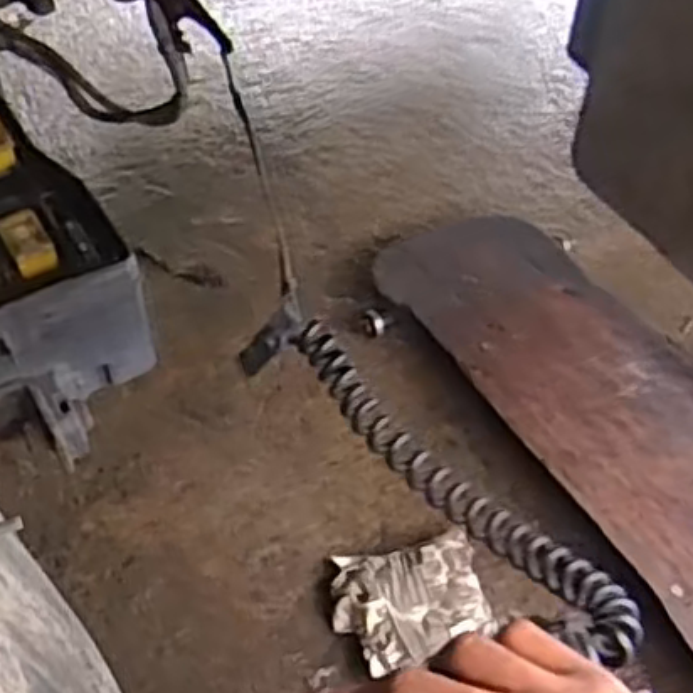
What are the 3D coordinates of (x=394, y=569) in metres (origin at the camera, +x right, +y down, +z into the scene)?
(0.043, 0.198, 0.916)

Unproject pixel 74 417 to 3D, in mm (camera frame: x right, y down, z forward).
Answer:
(-101, 27, 385)

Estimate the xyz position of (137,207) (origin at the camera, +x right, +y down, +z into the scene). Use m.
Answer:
(-0.279, -0.185, 1.376)

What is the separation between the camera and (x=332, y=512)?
98.9 centimetres

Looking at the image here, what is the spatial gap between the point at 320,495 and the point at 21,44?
1.598 feet

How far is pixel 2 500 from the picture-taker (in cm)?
97.2

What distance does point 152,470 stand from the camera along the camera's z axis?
3.324ft

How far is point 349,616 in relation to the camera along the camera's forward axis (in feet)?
2.938

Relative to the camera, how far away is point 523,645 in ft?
1.299

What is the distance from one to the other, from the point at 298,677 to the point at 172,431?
0.951 feet

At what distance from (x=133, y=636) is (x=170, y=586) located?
5.7 centimetres

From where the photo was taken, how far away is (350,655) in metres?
0.887

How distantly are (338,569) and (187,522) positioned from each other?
5.89 inches

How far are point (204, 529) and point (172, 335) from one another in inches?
10.38

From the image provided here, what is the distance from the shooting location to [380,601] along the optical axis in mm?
894

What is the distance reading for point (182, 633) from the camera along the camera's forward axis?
88.5cm

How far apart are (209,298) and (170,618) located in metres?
0.405

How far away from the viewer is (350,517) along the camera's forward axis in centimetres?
98.5
